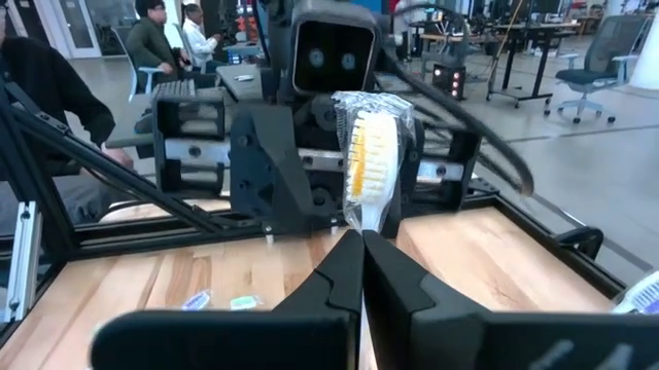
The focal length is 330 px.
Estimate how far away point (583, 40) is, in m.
4.649
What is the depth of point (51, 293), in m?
0.448
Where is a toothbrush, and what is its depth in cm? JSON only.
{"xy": [372, 176], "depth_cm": 11.0}
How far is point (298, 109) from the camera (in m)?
0.195
